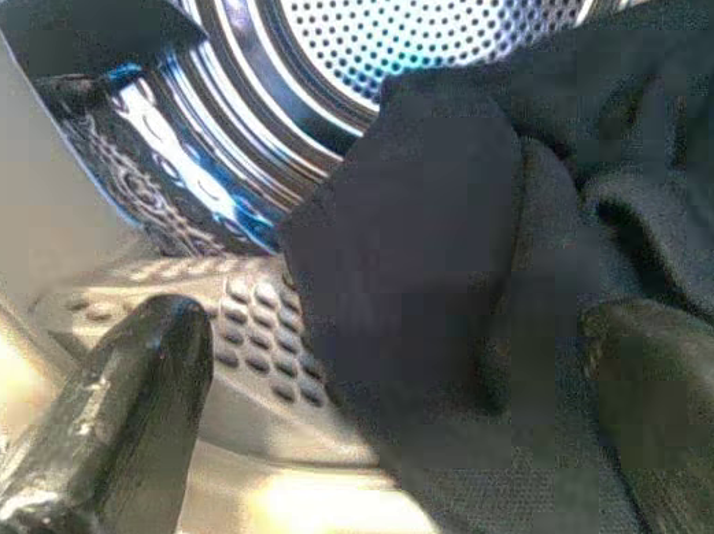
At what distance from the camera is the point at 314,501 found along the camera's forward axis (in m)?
0.11

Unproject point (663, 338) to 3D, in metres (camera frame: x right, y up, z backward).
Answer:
(0.040, -0.009, -0.073)

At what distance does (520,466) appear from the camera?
0.10 metres

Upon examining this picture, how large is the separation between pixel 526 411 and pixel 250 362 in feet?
0.18

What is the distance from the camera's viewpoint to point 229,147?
0.60m

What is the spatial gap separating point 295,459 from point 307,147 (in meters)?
0.58

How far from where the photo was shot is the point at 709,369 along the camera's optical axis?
7.2 cm

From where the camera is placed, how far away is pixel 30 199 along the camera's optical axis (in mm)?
116

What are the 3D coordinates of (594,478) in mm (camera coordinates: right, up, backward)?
(37, -33, -87)

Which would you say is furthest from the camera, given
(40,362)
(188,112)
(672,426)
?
(188,112)

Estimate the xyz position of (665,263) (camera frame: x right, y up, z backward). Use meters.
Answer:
(0.062, 0.001, -0.113)

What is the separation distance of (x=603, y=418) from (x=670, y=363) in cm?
1.6

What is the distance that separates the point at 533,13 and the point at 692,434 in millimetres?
600

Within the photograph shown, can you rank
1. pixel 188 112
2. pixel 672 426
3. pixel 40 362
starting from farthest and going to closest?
pixel 188 112
pixel 40 362
pixel 672 426

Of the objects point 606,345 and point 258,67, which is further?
point 258,67

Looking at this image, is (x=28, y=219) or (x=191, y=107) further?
(x=191, y=107)

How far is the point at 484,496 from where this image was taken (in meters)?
0.10

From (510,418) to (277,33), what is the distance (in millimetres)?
571

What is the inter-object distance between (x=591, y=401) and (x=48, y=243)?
108 millimetres

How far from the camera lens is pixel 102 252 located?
0.405ft

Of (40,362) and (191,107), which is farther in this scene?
(191,107)

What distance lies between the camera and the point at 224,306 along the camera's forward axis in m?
0.12

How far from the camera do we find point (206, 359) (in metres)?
0.09
